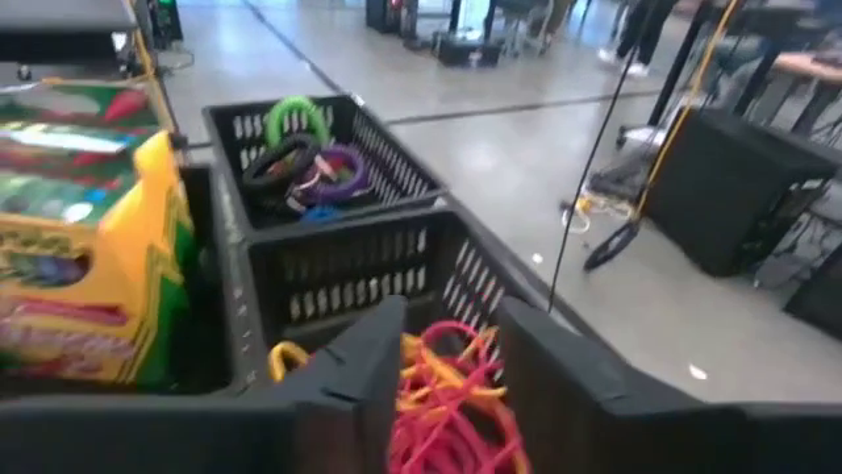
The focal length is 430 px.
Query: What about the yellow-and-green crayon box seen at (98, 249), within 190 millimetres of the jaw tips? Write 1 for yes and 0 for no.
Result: 1
